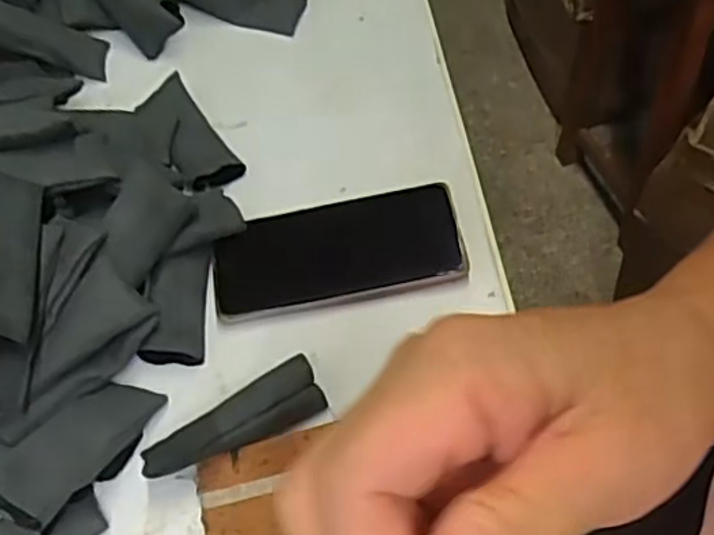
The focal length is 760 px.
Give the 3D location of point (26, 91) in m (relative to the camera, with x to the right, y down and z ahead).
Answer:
(-0.222, -0.117, 0.573)

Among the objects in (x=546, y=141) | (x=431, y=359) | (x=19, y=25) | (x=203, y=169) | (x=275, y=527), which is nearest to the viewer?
(x=431, y=359)

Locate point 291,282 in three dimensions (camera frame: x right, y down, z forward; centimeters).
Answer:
(-3.9, 1.1, 49.9)

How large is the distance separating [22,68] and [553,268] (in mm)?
959

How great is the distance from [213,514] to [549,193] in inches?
45.67

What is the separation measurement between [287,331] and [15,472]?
6.62 inches

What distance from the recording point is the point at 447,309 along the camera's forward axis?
19.25 inches

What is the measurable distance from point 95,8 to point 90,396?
347 millimetres

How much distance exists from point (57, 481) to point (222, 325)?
0.131 meters

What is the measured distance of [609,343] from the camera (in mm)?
161

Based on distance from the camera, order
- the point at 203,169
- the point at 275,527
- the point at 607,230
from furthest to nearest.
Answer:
1. the point at 607,230
2. the point at 203,169
3. the point at 275,527

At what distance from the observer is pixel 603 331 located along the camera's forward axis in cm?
16.4

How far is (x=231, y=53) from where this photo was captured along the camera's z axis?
63.9cm

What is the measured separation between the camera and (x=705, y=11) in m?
1.043

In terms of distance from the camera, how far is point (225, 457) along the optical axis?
43.3 centimetres

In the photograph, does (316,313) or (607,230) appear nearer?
(316,313)

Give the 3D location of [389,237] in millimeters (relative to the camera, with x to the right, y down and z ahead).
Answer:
(23, -18, 511)

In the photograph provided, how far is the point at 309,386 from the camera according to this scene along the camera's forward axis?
44.7 cm

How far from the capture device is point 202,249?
0.511m

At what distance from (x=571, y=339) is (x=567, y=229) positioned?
1.302 meters

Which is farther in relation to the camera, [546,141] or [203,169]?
[546,141]

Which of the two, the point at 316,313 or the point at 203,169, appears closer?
the point at 316,313

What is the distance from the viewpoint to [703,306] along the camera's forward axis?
0.187 metres
